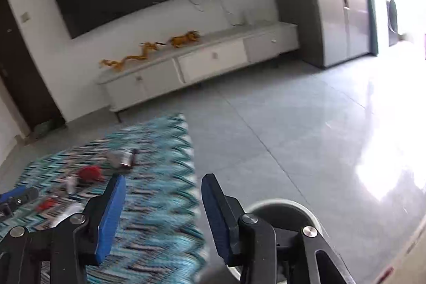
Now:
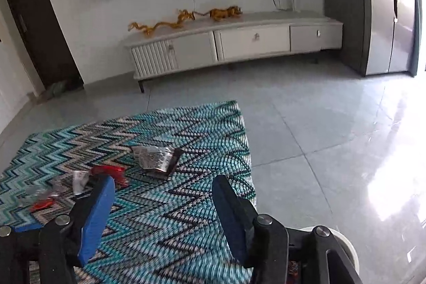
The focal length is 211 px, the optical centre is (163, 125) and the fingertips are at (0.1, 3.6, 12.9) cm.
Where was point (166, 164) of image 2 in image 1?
[128, 160]
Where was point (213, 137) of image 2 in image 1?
[162, 140]
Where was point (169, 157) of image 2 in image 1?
[129, 154]
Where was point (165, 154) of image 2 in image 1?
[127, 153]
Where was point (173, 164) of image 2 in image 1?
[133, 160]
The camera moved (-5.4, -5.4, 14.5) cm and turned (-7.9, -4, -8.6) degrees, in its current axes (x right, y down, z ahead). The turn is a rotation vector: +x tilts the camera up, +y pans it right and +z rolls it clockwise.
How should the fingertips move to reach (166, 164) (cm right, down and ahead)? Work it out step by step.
Match in image 1: (128, 160)
Lens distortion: small
With the camera's turn undone = (128, 160) rotated by (7.9, 4, 8.6) degrees = (141, 126)
Parallax in y = 126 - 164 = -38 px
Pixels from centre = 126 - 125 = 1 px
Depth = (focal length * move down - pixels from centre * move ahead) / parallax = (211 * (-5.4) - 1 * 14.5) / (-38) = (-1139.4 - 14.5) / (-38) = -1153.9 / (-38) = 30.4 cm
Right of the camera = (x - centre x) * depth / focal length = (166 - 163) * 30.4 / 211 = 0.4 cm
Down from the camera = (y - centre y) * depth / focal length = (164 - 125) * 30.4 / 211 = 5.6 cm
Offset = (right, down, depth) - fingertips = (0.4, 5.6, 30.4) - (0.1, 3.6, 12.9) = (0.3, 2.0, 17.5) cm
Would the fingertips close on that exact spot? no
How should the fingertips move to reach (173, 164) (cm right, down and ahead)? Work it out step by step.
Match in image 1: (133, 160)
Lens distortion: small
With the camera's turn undone = (133, 160) rotated by (7.9, 4, 8.6) degrees = (146, 127)
Parallax in y = 127 - 164 = -37 px
Pixels from centre = 127 - 125 = 2 px
Depth = (focal length * move down - pixels from centre * move ahead) / parallax = (211 * (-5.4) - 2 * 14.5) / (-37) = (-1139.4 - 29) / (-37) = -1168.4 / (-37) = 31.6 cm
Right of the camera = (x - centre x) * depth / focal length = (173 - 163) * 31.6 / 211 = 1.5 cm
Down from the camera = (y - centre y) * depth / focal length = (164 - 125) * 31.6 / 211 = 5.8 cm
Offset = (right, down, depth) - fingertips = (1.5, 5.8, 31.6) - (0.1, 3.6, 12.9) = (1.4, 2.2, 18.7) cm
Would the fingertips close on that exact spot? no
